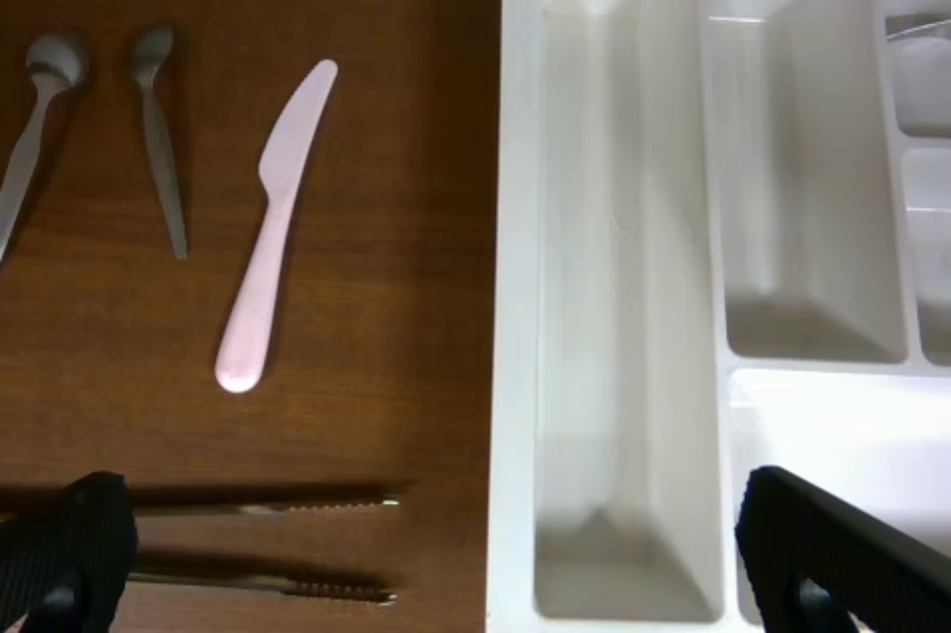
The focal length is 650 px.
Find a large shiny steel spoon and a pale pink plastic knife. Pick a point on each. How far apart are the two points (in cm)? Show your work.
Large shiny steel spoon: at (56, 60), depth ≈ 32.4 cm
Pale pink plastic knife: at (243, 352), depth ≈ 29.9 cm
Offset across the image ≈ 17.8 cm
Depth offset = 32.4 - 29.9 = 2.5 cm
Total distance = √(offset across the image² + depth offset²) = √(17.8² + 2.5²) = 18.0 cm
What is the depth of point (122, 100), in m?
0.329
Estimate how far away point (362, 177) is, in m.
0.323
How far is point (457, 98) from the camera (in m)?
0.334
